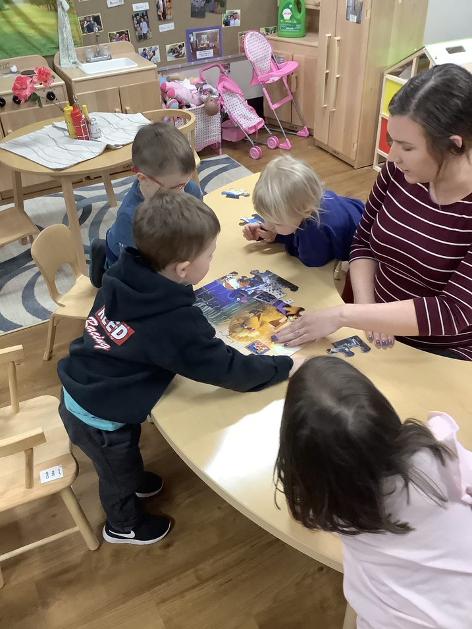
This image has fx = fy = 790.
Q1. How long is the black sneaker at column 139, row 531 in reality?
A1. 0.6 ft

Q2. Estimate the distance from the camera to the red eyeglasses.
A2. 7.2 ft

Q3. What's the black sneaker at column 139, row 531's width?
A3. 0.2 ft

